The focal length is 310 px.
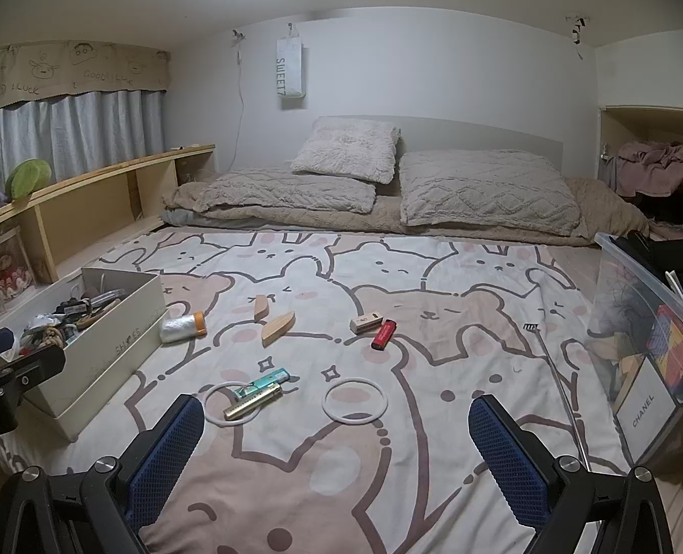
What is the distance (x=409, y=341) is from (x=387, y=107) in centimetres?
114.9

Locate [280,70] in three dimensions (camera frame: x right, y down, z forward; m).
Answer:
(-0.260, -0.916, 1.136)

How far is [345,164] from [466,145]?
0.58 meters

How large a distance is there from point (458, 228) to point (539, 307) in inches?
18.88

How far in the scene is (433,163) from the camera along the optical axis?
3.610 ft

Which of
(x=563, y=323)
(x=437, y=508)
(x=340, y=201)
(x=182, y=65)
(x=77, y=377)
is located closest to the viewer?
(x=437, y=508)

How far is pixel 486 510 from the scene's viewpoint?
0.688 ft

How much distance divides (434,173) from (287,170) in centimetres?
56.9

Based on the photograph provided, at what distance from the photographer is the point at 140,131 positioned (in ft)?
3.96

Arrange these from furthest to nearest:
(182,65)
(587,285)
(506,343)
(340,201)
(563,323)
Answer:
1. (182,65)
2. (340,201)
3. (587,285)
4. (563,323)
5. (506,343)

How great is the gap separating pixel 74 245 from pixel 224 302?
864 mm

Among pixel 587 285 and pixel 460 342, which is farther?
pixel 587 285

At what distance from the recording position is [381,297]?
2.040 feet

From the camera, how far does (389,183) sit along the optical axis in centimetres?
117.2

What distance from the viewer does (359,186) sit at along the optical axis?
1.11 meters

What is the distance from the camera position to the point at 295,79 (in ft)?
3.81

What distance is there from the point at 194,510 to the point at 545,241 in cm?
111.8

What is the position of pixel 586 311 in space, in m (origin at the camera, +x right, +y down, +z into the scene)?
(0.527, 0.060, 0.517)

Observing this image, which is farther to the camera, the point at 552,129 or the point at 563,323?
the point at 552,129

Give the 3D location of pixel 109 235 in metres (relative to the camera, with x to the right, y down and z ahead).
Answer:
(-0.968, -0.201, 1.044)

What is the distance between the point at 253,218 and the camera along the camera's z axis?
1.09 metres

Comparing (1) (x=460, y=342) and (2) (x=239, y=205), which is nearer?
(1) (x=460, y=342)

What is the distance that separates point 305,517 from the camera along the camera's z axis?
222mm
